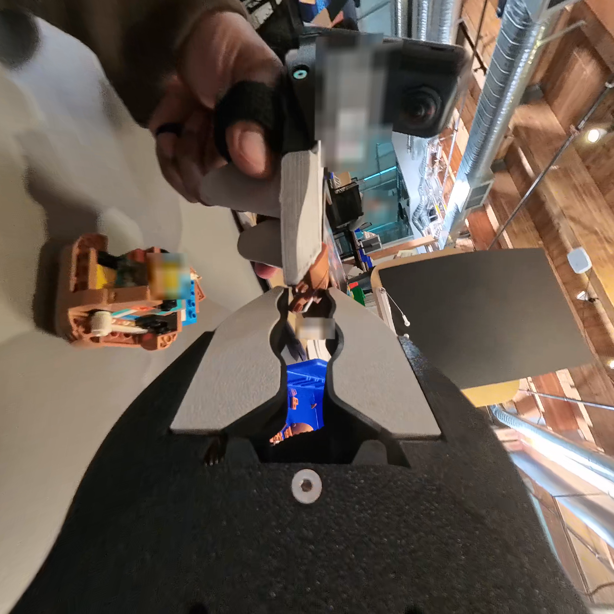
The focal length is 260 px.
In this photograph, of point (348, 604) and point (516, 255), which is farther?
point (516, 255)

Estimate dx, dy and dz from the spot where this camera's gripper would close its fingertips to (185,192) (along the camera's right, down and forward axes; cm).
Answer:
(-7.9, -6.7, 2.4)

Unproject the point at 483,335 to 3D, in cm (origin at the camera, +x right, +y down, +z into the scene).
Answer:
(37.5, 6.0, 54.6)

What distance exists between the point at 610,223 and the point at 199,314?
13.708 ft

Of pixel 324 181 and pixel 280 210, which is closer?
pixel 280 210

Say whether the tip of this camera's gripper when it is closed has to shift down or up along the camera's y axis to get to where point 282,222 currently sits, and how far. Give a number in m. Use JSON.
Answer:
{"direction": "up", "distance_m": 0.027}

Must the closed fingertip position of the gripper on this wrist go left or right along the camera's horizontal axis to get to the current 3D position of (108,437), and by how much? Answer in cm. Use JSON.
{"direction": "left", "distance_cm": 4.6}

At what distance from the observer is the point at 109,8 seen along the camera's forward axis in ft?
0.431

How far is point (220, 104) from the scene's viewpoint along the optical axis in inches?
4.49

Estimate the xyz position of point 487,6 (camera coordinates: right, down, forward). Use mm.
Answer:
(2385, -3965, 3403)

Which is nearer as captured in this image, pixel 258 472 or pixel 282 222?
pixel 258 472

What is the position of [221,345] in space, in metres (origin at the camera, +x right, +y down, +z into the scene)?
(-0.029, 0.013, 0.089)

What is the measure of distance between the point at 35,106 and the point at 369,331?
0.228 metres

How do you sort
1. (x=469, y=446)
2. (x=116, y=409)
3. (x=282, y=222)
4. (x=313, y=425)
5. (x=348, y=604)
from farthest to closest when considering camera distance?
1. (x=313, y=425)
2. (x=116, y=409)
3. (x=282, y=222)
4. (x=469, y=446)
5. (x=348, y=604)

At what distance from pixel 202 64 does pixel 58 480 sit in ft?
0.707

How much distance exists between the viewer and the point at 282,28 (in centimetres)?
180.6

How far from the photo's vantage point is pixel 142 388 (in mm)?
169

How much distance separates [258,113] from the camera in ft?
0.363

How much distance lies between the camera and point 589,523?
111.84 inches

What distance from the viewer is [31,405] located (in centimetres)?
11.7

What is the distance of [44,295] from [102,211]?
0.072 m

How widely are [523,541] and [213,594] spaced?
0.054 metres

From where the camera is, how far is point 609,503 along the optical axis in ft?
9.646

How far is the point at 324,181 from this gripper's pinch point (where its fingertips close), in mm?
87

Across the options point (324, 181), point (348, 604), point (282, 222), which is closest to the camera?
point (348, 604)

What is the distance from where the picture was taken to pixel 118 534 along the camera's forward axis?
43 millimetres

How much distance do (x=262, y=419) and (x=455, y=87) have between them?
0.201 m
